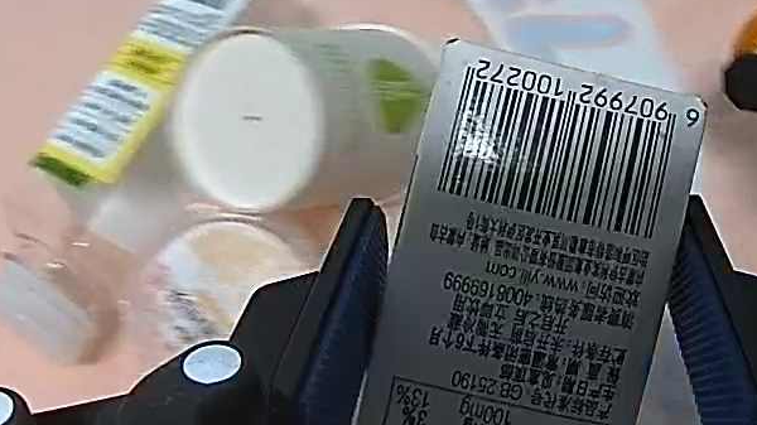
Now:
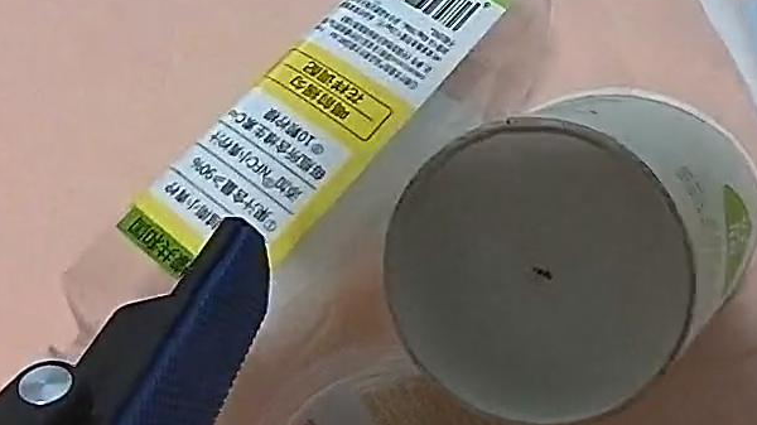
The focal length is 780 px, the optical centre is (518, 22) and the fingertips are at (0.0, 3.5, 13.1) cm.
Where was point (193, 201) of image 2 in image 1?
[75, 140]
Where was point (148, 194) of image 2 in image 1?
[46, 143]
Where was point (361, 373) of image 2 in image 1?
[188, 231]
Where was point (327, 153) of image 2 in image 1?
[149, 96]
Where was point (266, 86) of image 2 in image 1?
[110, 68]
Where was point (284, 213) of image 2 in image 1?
[127, 134]
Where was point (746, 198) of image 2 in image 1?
[411, 68]
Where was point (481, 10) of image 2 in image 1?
out of view
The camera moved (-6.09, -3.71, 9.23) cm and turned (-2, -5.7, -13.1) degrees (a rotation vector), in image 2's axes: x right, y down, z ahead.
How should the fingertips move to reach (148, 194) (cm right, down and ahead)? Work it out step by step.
Match in image 1: (46, 143)
Lens distortion: too large to triangulate
Estimated depth ~ 14.3 cm
Right of the camera ~ -7.5 cm
Down from the camera ~ 3.5 cm
Offset = (right, down, depth) - fingertips = (-7.5, 3.5, 14.3) - (0.0, 3.5, 13.1) = (-7.5, 0.0, 1.2) cm
Is that point where the fingertips would close? no
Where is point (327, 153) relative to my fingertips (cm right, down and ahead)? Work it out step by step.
Match in image 1: (149, 96)
Lens distortion: noticeable, but triangulation still works here
Without the rotation = (149, 96) rotated by (2, 5.7, 13.1) degrees = (236, -7)
Shift in y = -7 - 153 = -160 px
Pixels from centre = -7 - 22 = -29 px
Depth = (focal length * move down - pixels from centre * move ahead) / shift = (780 * (-3.71) - (-29) * 9.23) / (-160) = (-2893.8 - (-267.67)) / (-160) = -2626.13 / (-160) = 16.4 cm
Right of the camera = (x - centre x) * depth / focal length = (327 - 518) * 16.4 / 780 = -4.0 cm
Down from the camera = (y - centre y) * depth / focal length = (153 - 22) * 16.4 / 780 = 2.8 cm
Offset = (right, down, depth) - fingertips = (-4.0, 2.8, 16.4) - (0.0, 3.5, 13.1) = (-4.0, -0.7, 3.3) cm
Is that point where the fingertips would close? no
